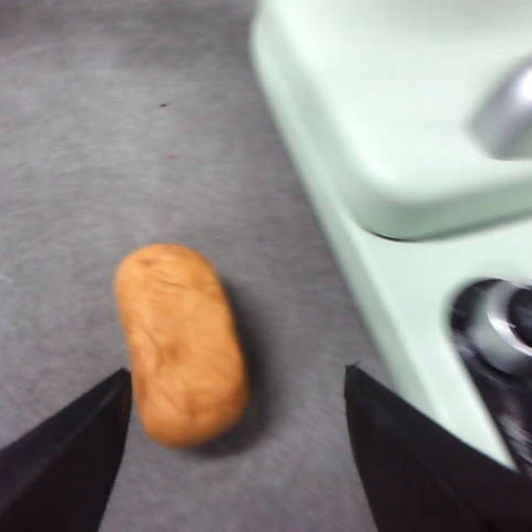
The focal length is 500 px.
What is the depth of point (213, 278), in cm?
22.5
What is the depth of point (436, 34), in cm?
24.2
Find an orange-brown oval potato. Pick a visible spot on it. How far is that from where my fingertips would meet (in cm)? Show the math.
Where the fingertips would meet: pixel (241, 384), depth: about 12.3 cm
Orange-brown oval potato: pixel (190, 382), depth: about 20.0 cm
Ahead = object depth - fingertip depth = 20.0 - 12.3 = 7.7 cm
Right of the fingertips: about -2.0 cm
Down from the fingertips: about 1.8 cm
Total distance = sqrt(ahead^2 + right^2 + down^2) = sqrt(7.7^2 + (-2.0)^2 + 1.8^2) = 8.2 cm
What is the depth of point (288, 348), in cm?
25.6
